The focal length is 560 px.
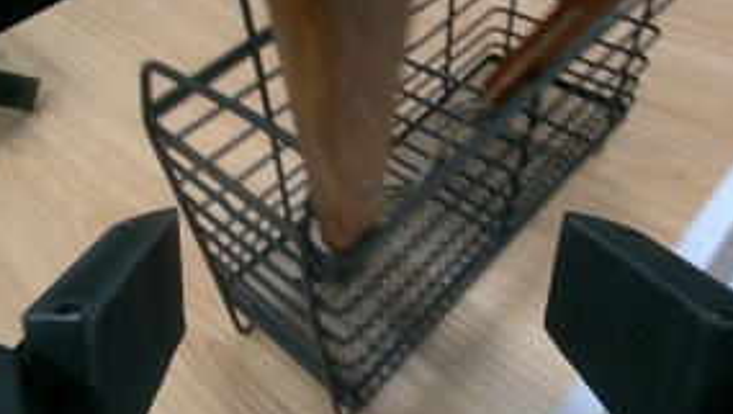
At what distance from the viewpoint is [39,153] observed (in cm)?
34.9

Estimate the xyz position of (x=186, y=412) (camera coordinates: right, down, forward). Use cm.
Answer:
(-7.7, 8.9, 23.2)

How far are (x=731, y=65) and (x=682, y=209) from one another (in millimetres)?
129

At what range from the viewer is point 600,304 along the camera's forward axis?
0.307 ft

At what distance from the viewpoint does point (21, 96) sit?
14.24 inches

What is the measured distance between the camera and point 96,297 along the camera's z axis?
2.68 inches

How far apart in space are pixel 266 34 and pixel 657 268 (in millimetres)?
143

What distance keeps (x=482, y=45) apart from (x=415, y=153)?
4.43 inches

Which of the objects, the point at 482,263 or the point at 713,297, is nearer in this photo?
the point at 713,297

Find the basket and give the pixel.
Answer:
(435,171)

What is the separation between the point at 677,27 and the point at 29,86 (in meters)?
0.437

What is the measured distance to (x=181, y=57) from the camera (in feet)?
1.351

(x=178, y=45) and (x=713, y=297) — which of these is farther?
(x=178, y=45)

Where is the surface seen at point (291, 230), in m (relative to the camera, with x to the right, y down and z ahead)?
(-0.018, 0.006, 0.133)

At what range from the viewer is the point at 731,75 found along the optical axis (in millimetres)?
355

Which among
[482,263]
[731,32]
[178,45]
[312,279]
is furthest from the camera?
[178,45]

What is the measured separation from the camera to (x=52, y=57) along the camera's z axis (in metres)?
0.424

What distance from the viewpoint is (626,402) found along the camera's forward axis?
88mm
